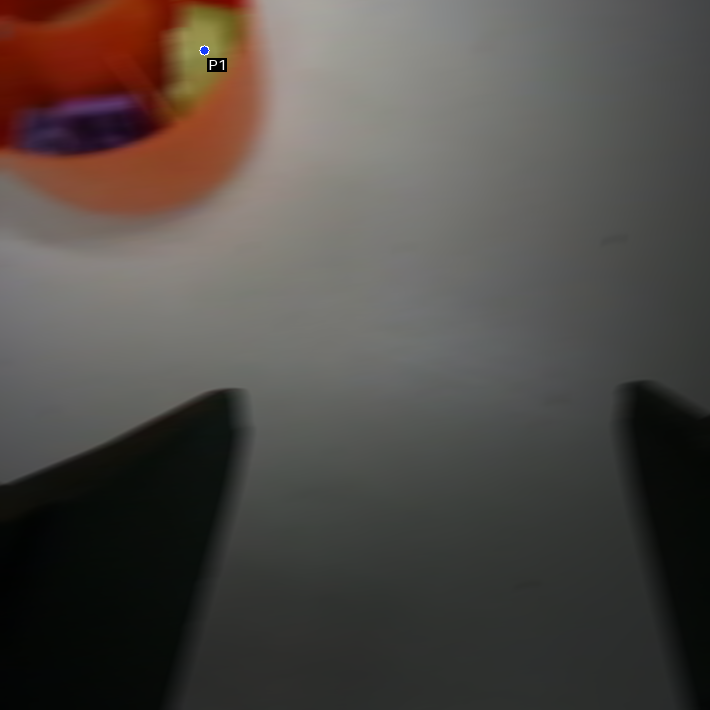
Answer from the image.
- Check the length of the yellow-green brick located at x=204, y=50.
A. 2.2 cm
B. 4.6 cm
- B
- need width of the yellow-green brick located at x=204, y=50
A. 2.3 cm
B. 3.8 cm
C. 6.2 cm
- A
